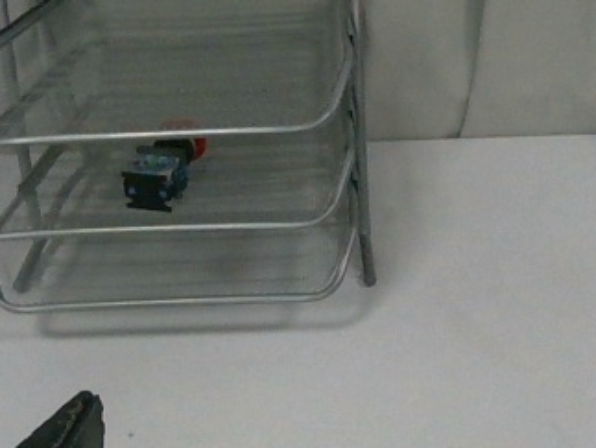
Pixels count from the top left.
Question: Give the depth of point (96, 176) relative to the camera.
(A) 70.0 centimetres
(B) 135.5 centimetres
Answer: (A)

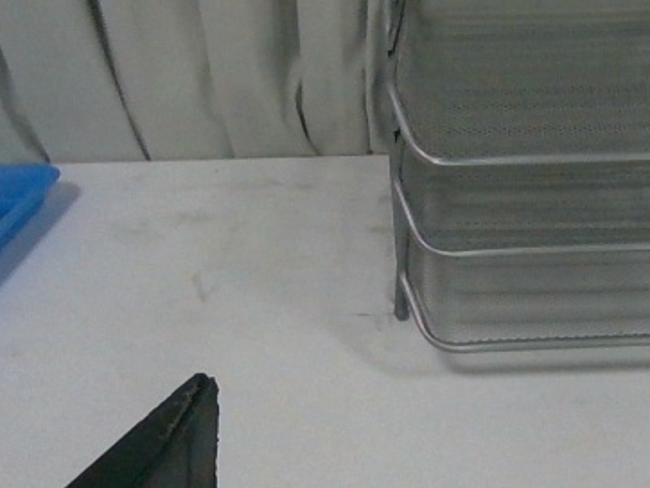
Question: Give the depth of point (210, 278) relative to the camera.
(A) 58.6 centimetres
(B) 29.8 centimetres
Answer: (A)

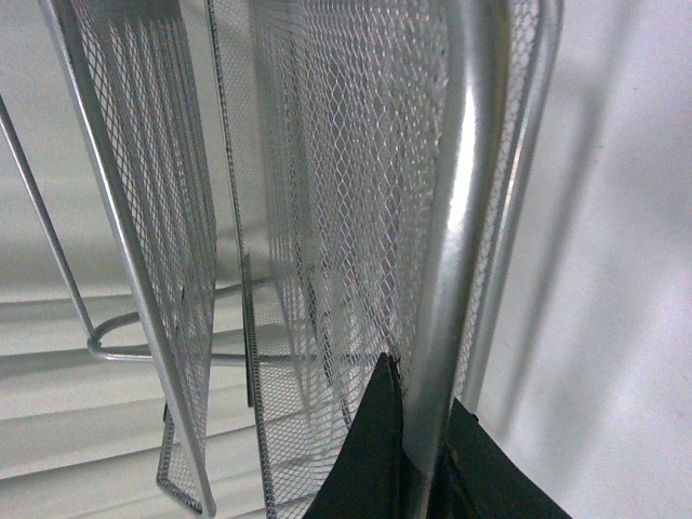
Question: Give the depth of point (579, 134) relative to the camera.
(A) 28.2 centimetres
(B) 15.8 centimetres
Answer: (B)

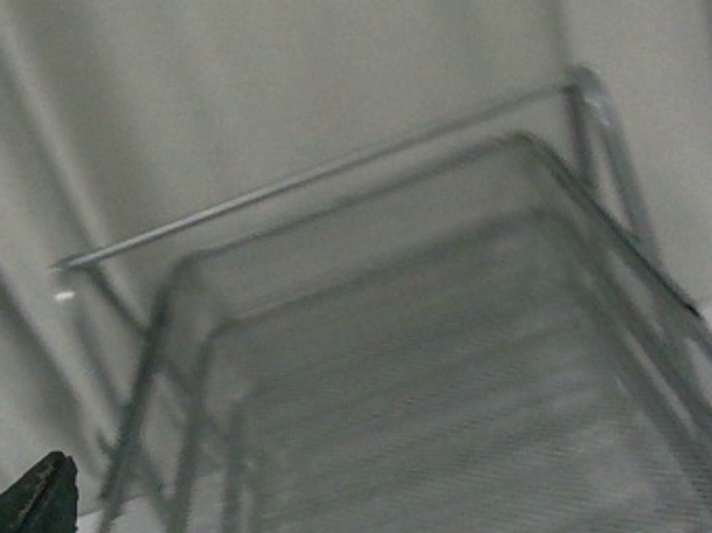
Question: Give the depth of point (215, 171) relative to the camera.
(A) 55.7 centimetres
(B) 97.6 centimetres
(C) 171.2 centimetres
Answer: (A)

